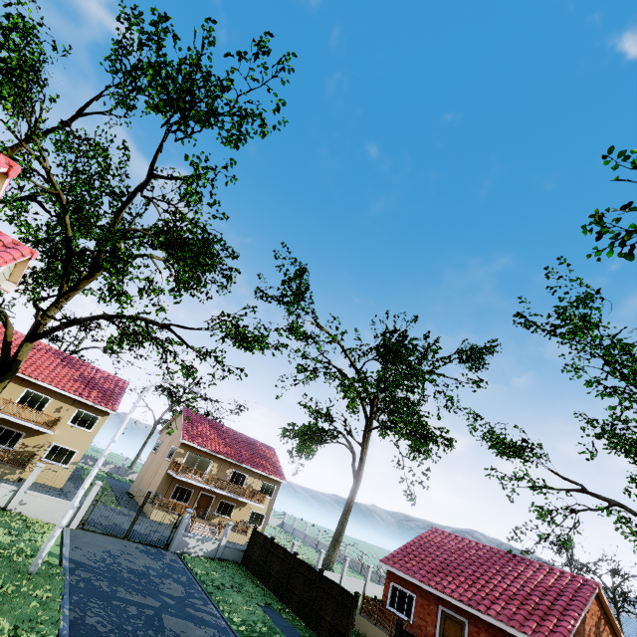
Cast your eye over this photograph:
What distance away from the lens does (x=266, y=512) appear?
3603cm

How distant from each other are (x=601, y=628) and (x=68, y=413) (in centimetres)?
3954

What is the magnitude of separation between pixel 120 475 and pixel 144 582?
35.3m

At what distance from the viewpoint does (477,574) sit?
19391mm

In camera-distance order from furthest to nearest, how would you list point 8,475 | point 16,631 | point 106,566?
point 8,475 > point 106,566 > point 16,631

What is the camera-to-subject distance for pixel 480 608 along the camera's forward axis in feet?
54.7

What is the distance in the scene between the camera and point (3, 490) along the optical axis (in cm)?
1741

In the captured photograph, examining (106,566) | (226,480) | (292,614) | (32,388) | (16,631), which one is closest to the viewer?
(16,631)

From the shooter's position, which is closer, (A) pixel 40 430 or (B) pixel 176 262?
(B) pixel 176 262

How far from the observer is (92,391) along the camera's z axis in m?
29.3

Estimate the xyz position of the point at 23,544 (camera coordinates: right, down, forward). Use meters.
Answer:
(-13.10, 10.05, 14.14)

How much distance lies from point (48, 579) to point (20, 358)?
406 inches

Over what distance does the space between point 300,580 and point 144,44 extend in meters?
26.4

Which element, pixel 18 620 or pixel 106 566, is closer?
pixel 18 620

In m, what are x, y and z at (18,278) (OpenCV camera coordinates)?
(-10.23, -1.37, 10.86)

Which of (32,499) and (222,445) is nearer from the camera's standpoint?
(32,499)

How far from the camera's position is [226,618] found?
15.1m

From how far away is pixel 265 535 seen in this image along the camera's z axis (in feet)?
77.3

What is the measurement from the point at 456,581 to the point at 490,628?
2.59 m

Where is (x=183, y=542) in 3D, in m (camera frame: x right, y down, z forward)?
(-9.33, 15.53, 22.03)

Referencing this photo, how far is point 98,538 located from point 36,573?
289 inches

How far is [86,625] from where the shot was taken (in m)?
10.7

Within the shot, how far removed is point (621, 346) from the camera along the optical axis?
7578 mm
